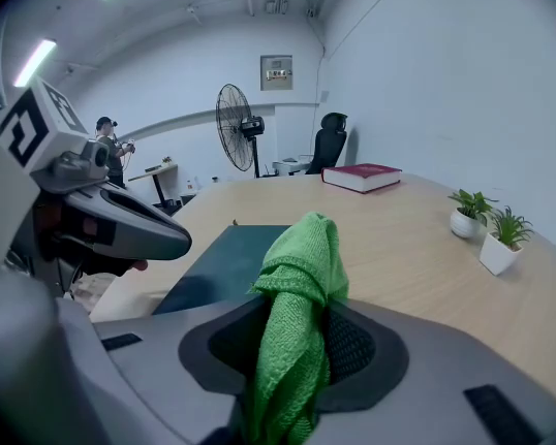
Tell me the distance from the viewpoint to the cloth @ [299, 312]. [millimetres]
It's about 68 millimetres away.
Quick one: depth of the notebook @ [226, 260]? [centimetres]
I'd say 18.1 centimetres.
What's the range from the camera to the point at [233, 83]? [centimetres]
180.4 centimetres from the camera.
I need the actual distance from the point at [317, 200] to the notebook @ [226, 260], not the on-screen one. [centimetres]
The distance is about 26.4 centimetres.
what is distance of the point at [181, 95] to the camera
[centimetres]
Its depth is about 184.4 centimetres.
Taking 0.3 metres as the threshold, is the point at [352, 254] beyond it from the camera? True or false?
False
